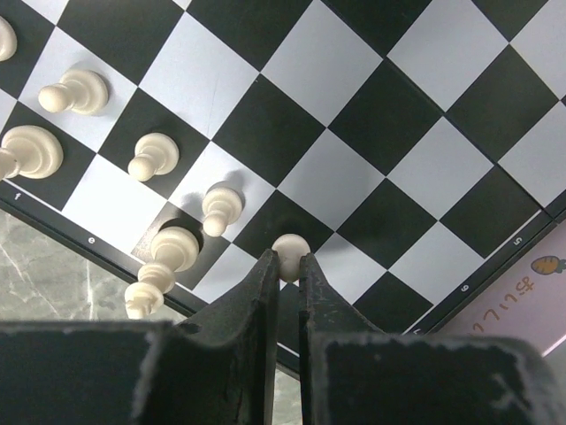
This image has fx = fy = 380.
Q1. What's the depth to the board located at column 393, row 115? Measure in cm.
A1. The camera is 14 cm from the board located at column 393, row 115.

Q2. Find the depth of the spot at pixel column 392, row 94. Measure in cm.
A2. I'd say 14 cm.

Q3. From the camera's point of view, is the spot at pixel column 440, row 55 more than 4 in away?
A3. yes

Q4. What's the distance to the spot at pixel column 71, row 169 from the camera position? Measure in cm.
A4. 15 cm.

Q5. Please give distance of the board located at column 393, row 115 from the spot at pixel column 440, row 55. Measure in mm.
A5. Close to 26 mm.

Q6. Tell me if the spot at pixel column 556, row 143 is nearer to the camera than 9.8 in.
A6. yes

